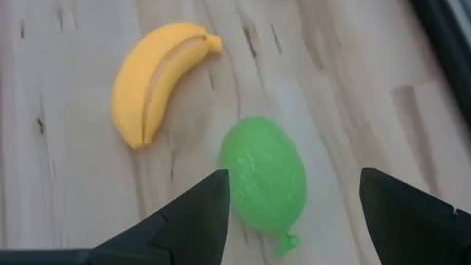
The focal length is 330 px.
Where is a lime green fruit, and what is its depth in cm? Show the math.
Position in the image: (260, 159)
Edge pixels: (246, 118), (288, 250)
Size in pixels = sqrt((288 - 246)^2 + (250 - 118)^2) = 139 px
Real size ≈ 8.2 cm
Depth = focal length * real size / size in pixels = 330 * 8.2 / 139 = 19.5 cm
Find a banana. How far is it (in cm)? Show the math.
Position in the image: (176, 46)
Edge pixels: (116, 127), (196, 25)
Size in pixels = sqrt((196 - 116)^2 + (127 - 25)^2) = 130 px
Real size ≈ 8.6 cm
Depth = focal length * real size / size in pixels = 330 * 8.6 / 130 = 21.8 cm
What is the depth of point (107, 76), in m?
0.23
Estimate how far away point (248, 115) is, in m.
0.23
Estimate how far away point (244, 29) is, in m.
0.26
